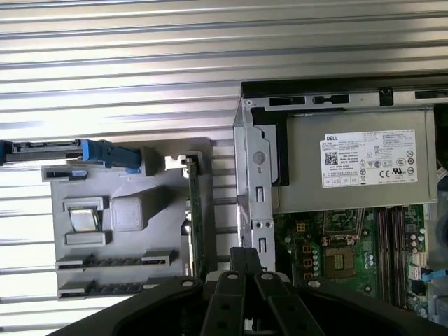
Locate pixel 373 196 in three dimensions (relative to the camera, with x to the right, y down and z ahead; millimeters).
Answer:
(120, 20, 221)

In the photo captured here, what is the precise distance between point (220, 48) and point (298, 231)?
26.4 centimetres

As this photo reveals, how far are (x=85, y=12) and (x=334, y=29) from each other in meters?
0.338

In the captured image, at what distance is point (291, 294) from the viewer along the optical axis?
97 millimetres

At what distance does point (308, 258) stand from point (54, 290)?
34.7cm

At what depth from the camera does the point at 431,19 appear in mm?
366

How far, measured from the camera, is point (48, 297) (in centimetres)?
37.6

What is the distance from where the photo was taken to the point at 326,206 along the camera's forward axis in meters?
0.220

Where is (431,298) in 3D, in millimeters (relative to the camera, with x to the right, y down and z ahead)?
(288, 177, 380)

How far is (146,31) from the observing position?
1.216ft

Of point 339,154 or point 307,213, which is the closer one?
point 339,154

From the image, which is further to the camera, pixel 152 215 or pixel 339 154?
pixel 152 215

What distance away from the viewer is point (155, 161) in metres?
0.366

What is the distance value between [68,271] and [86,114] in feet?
0.675

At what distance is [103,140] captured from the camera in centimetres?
24.3

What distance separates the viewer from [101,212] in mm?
368

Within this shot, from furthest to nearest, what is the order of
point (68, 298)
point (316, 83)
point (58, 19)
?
1. point (58, 19)
2. point (68, 298)
3. point (316, 83)
